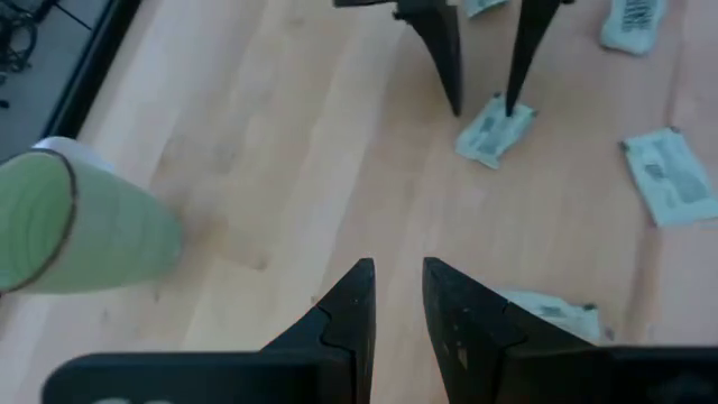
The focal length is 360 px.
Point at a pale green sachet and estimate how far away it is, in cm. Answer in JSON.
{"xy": [666, 168], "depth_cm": 22.0}
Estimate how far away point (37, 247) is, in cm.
24.4
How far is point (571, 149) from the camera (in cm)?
24.0
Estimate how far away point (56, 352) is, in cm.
30.5
